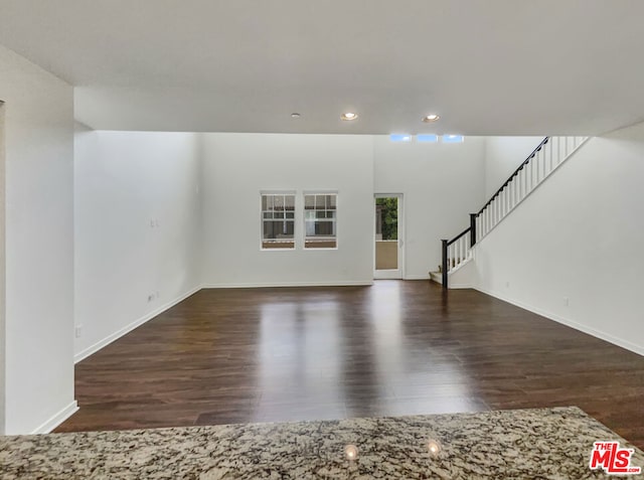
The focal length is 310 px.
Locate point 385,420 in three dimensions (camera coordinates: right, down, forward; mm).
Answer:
(167, 471, 821)

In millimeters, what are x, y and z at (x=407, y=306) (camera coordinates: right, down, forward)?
(1503, 1174, 5555)

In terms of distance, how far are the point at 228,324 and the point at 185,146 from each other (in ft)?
12.2

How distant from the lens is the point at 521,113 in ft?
10.1

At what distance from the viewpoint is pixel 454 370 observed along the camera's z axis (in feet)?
10.1

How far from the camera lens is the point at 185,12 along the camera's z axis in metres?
1.63

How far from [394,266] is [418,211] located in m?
1.58

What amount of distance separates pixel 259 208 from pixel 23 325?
221 inches

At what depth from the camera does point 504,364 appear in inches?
126

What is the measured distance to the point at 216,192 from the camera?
734cm

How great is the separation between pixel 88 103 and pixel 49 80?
21.9 inches

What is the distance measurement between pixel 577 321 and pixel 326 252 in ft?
15.7

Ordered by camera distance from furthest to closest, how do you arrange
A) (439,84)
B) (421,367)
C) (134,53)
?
(421,367)
(439,84)
(134,53)

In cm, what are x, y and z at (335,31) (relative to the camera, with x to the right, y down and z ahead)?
(8, -119, 179)

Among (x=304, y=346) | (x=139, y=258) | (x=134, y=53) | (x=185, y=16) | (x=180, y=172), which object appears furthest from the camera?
(x=180, y=172)

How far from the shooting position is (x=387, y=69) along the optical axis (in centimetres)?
223

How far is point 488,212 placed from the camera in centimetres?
661

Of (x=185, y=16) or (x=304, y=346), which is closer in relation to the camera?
(x=185, y=16)

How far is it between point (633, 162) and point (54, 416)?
6018 mm

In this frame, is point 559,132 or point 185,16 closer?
point 185,16

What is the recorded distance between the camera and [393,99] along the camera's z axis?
273 centimetres

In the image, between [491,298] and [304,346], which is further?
[491,298]

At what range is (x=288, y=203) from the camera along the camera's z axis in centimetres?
768
